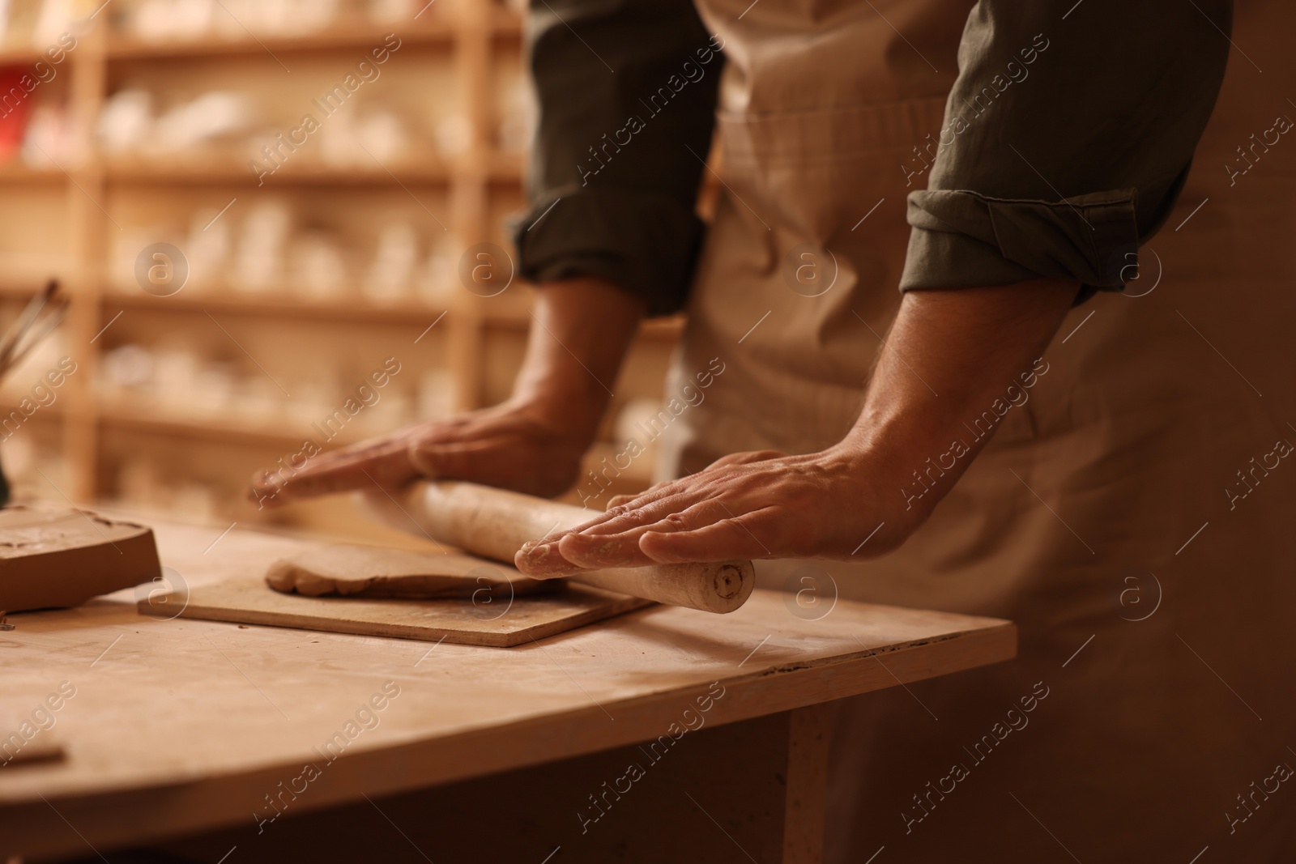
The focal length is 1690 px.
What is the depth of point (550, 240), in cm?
116.3
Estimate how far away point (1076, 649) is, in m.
0.996
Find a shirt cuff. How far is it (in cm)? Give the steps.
Position in the image: (1021, 241)
Endpoints: (910, 241), (1138, 239)
Apparent span = √((1138 - 910)² + (241 - 239)²) = 228 px
True span ≈ 11.5 cm
Depth = focal length · true span / apparent span = 1690 · 11.5 / 228 = 85.2 cm
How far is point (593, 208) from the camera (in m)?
1.155
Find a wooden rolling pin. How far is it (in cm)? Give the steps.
Position in the image: (537, 520)
Endpoints: (369, 492), (747, 597)
Apparent span = √((747 - 369)² + (597 - 492)²) = 392 px
True span ≈ 21.9 cm
Depth = focal length · true span / apparent span = 1690 · 21.9 / 392 = 94.4 cm
